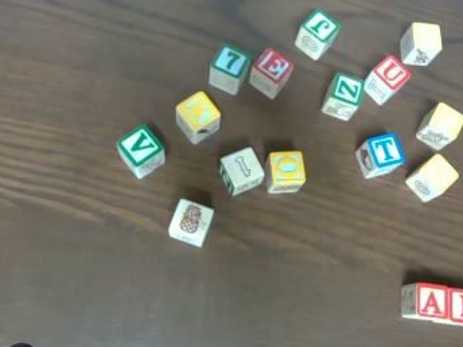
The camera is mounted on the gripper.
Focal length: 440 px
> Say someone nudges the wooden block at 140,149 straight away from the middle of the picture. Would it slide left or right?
left
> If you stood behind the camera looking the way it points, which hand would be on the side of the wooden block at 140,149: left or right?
left
